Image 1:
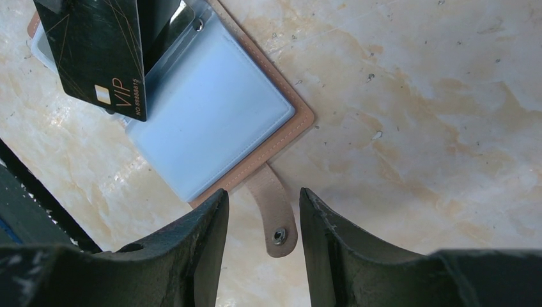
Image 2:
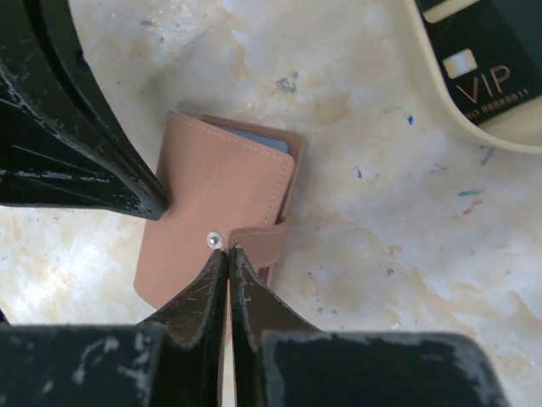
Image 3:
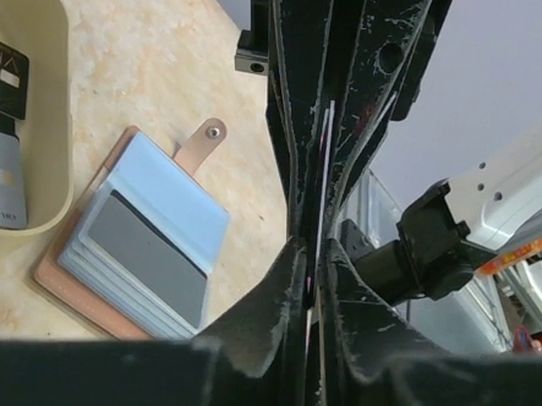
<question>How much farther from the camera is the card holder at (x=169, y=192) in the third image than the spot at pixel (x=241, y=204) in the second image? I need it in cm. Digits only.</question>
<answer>20.5</answer>
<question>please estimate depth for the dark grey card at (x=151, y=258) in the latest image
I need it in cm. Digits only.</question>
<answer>31.9</answer>
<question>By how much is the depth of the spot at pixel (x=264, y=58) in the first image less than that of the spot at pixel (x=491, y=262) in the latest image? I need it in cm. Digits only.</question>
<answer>96.7</answer>
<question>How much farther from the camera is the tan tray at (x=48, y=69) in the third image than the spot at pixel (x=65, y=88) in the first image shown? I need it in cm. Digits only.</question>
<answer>15.1</answer>
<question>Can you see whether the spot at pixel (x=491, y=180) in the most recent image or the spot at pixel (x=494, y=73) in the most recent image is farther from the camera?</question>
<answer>spot at pixel (x=494, y=73) in the most recent image</answer>
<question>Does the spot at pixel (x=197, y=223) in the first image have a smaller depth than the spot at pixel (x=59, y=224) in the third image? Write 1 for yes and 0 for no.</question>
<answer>1</answer>
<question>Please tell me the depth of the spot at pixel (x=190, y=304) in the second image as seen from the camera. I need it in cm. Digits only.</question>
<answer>8.7</answer>
